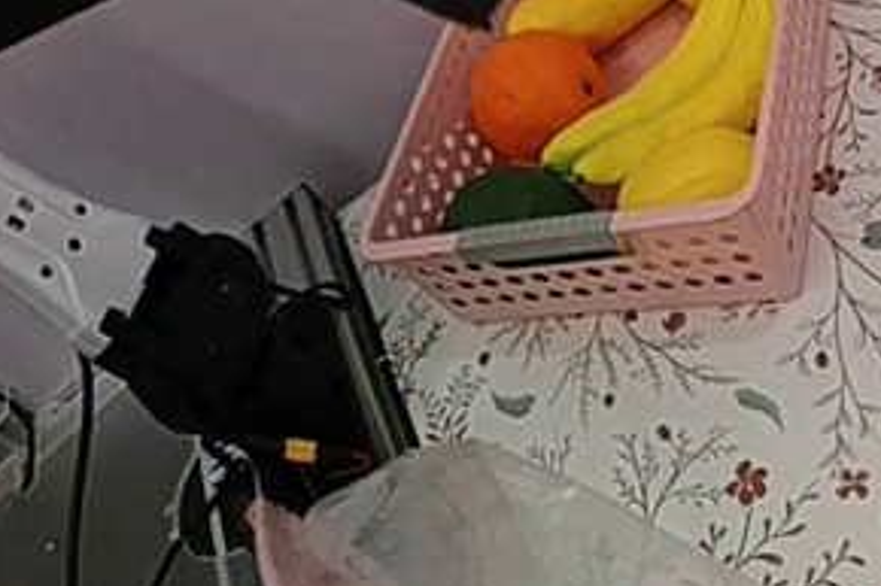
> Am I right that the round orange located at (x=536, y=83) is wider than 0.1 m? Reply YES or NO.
NO
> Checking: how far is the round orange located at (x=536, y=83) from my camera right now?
Roughly 531 mm from the viewpoint.
